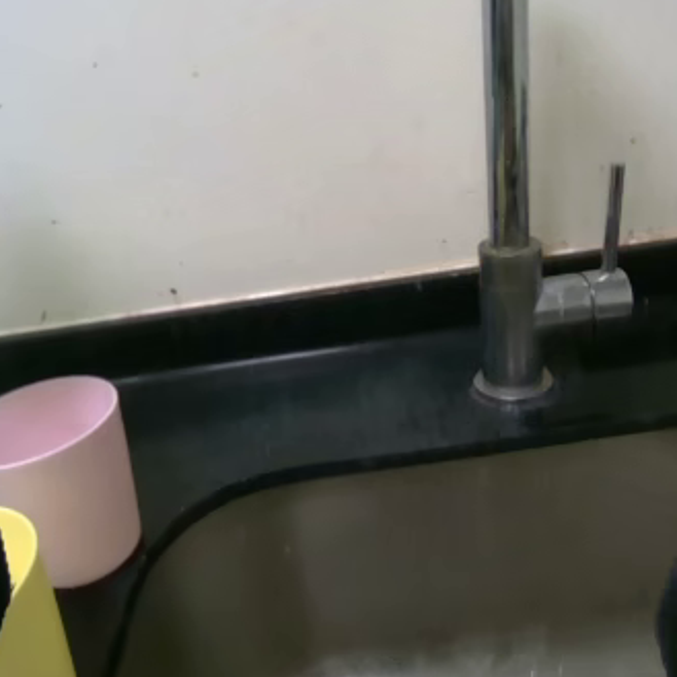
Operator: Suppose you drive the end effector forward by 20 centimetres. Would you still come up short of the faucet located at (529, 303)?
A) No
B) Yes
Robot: B
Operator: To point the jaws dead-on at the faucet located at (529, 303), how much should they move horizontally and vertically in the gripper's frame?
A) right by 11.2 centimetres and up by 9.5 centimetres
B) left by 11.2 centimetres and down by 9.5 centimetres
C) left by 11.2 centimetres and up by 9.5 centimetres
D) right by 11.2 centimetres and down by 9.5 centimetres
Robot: D
